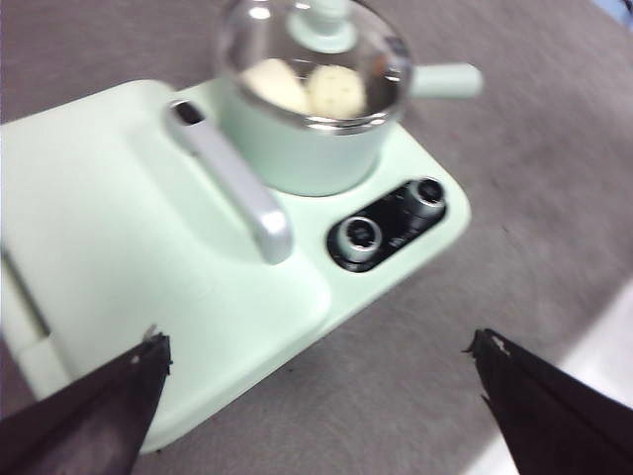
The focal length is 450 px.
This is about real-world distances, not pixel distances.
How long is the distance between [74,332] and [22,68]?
0.35m

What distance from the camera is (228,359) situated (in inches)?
10.94

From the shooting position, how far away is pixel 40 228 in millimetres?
296

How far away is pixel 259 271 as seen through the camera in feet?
1.01

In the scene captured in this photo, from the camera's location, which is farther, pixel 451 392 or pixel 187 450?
pixel 451 392

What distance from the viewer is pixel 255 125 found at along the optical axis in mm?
335

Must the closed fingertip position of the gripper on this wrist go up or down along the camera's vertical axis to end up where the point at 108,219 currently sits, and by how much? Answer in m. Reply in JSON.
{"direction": "up", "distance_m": 0.043}

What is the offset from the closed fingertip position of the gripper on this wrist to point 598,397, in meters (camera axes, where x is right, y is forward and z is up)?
(0.051, -0.038, 0.000)

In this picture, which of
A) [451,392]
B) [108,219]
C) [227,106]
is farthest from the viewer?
[451,392]

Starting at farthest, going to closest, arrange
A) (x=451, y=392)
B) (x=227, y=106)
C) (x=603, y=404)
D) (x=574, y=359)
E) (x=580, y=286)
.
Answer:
(x=580, y=286) → (x=574, y=359) → (x=451, y=392) → (x=227, y=106) → (x=603, y=404)

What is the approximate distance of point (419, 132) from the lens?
0.54m

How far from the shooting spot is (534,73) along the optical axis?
0.65 meters

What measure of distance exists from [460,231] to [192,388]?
10.49 inches

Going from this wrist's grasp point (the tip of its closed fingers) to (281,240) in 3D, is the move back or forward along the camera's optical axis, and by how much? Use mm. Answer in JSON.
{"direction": "forward", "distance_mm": 171}

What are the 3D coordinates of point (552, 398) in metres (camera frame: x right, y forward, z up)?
(0.044, 0.086, -0.031)

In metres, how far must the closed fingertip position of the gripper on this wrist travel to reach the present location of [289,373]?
0.26

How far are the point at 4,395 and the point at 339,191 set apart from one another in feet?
0.98

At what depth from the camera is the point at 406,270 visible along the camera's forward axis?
1.231 ft

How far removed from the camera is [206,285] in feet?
0.98

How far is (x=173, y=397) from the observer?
0.26 m

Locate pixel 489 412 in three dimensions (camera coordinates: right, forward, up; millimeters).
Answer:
(142, 390, -150)

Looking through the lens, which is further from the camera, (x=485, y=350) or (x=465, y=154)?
(x=465, y=154)

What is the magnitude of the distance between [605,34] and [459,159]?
442 millimetres

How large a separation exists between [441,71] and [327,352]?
0.901ft

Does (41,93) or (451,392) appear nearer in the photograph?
(451,392)

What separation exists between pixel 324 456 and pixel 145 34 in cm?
49.2

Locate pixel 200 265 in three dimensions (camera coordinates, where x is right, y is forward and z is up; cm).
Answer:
(-8.4, 30.4, -1.9)
